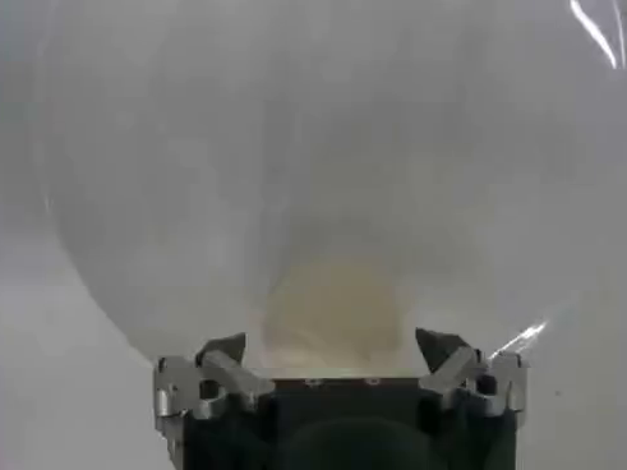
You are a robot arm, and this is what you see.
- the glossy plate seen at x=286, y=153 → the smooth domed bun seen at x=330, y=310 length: 9 cm.
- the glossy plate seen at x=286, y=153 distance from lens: 23 cm.
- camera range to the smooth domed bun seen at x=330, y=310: 24 cm.
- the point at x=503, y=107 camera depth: 24 cm.
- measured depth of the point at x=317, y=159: 23 cm.
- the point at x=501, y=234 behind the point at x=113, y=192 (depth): 5 cm.
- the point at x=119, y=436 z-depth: 24 cm.
